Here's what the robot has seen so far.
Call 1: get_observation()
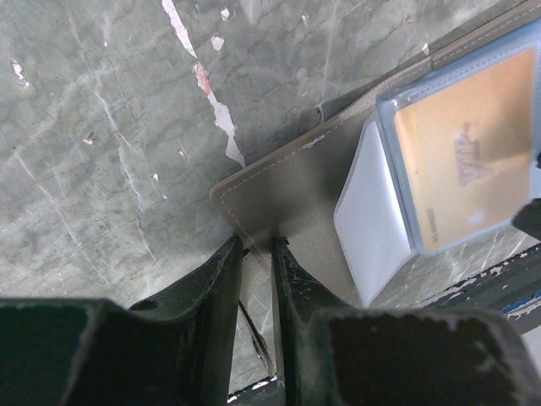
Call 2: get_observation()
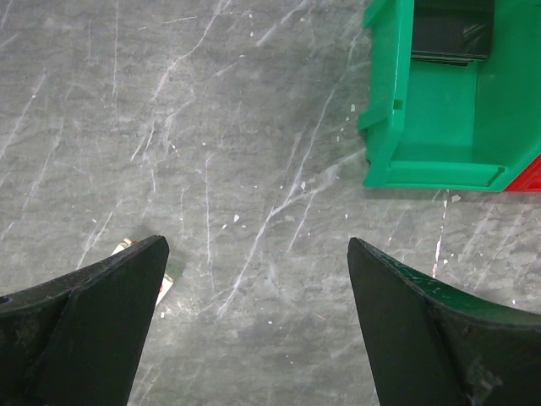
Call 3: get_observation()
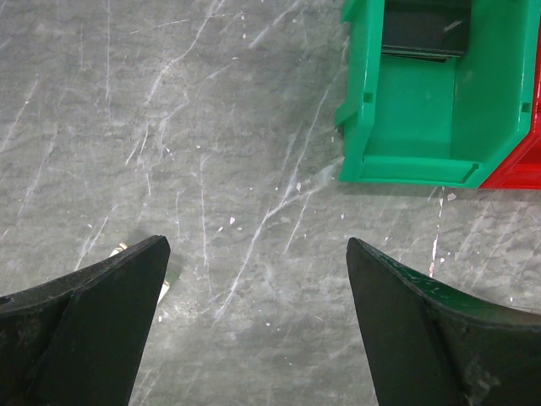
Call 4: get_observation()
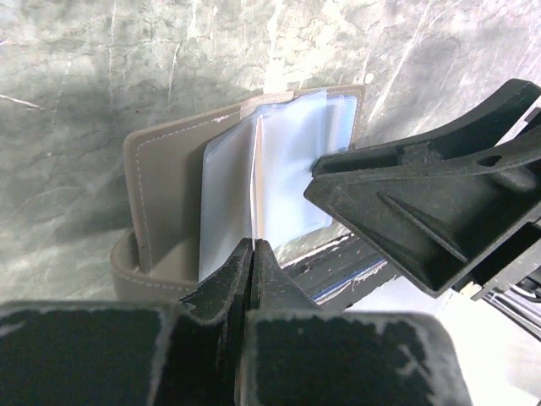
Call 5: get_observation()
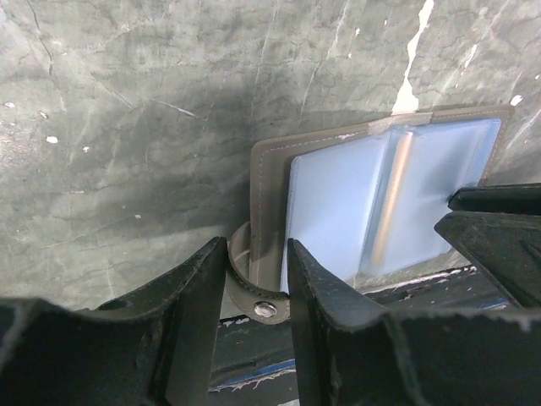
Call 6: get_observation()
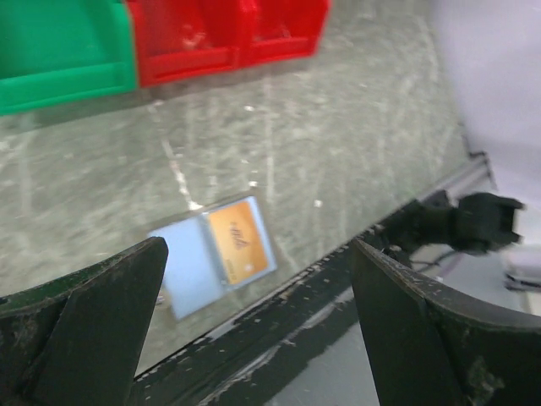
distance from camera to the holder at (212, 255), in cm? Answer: 36.7 cm
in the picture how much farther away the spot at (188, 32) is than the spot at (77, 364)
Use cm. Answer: 29.2 cm
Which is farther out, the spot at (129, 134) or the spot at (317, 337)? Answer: The spot at (317, 337)
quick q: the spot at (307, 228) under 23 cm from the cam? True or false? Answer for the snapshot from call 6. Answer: False
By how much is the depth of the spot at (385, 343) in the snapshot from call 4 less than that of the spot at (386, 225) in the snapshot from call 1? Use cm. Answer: 12.8 cm
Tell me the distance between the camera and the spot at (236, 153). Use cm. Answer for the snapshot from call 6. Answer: 40.3 cm
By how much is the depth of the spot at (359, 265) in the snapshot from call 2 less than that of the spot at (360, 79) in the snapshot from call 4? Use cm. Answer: 6.7 cm
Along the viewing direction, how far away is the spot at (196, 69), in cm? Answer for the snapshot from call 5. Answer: 12.2 cm
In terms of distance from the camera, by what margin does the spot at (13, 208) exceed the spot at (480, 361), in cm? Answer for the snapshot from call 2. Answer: 22.4 cm
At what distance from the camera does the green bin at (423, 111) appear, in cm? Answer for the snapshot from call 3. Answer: 30.2 cm
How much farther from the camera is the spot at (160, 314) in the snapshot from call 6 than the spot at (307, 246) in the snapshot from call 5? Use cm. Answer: 18.1 cm
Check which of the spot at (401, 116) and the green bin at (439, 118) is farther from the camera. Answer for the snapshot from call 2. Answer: The green bin at (439, 118)
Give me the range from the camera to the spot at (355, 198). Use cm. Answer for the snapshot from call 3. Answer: 30.4 cm
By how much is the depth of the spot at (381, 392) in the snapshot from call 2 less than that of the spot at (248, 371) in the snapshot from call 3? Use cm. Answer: 19.5 cm
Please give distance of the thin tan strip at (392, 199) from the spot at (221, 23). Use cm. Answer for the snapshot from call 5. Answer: 12.0 cm
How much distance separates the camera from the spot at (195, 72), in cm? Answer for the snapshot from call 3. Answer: 28.9 cm
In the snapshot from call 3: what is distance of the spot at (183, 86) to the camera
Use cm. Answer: 29.0 cm
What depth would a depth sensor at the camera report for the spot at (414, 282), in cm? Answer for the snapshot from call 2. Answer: 9.9 cm
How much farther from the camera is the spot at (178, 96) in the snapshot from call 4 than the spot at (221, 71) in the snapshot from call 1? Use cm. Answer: 2.8 cm
